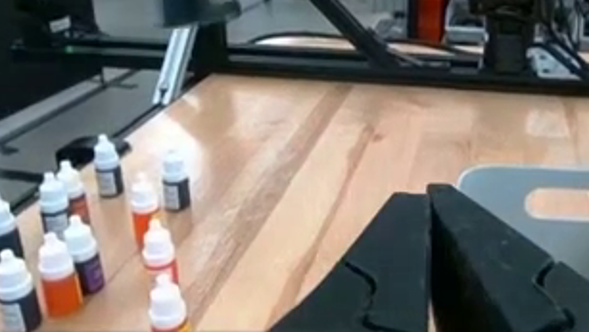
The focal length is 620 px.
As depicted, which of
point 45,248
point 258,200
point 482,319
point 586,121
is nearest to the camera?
point 482,319

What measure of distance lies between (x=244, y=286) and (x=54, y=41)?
57.3 centimetres

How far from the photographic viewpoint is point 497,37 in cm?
67.0

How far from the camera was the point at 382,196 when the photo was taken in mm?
486

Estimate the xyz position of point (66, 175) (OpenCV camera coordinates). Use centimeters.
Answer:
(-15.7, 0.5, 45.5)

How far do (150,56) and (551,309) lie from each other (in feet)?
2.59

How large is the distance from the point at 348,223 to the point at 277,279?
77mm

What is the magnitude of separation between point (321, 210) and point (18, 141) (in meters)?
2.51

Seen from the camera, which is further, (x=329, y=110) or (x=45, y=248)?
(x=329, y=110)

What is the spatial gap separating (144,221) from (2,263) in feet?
0.32

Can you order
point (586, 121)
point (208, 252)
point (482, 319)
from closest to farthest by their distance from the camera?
point (482, 319), point (208, 252), point (586, 121)

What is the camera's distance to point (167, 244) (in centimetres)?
38.1

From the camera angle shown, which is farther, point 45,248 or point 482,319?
point 45,248

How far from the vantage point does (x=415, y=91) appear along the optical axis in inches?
27.28

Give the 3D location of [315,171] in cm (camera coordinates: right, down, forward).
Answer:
(1.9, 0.4, 52.8)

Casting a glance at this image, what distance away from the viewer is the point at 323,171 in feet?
1.73

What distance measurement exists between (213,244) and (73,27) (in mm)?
529

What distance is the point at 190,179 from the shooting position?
53.0 centimetres

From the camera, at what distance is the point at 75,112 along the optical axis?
2961 mm

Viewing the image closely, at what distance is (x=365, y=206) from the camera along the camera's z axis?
18.71 inches

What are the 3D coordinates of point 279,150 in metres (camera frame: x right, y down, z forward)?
(-0.012, -0.015, 0.571)

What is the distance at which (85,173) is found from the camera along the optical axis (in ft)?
1.80
